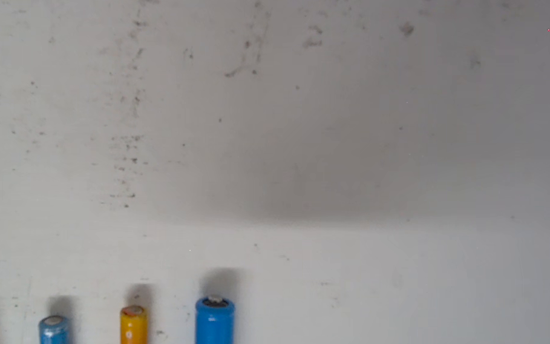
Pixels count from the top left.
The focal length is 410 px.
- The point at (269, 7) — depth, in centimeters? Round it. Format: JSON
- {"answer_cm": 15}
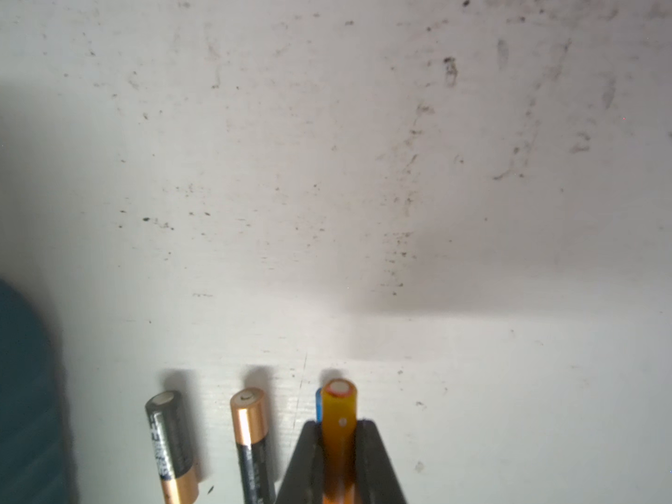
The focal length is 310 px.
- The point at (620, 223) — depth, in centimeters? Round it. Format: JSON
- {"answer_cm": 12}
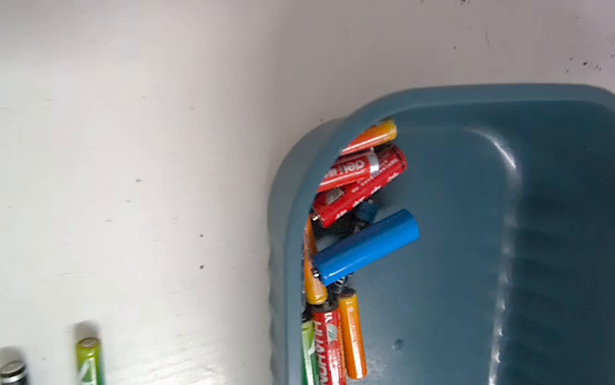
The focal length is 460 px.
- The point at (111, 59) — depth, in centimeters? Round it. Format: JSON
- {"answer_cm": 18}
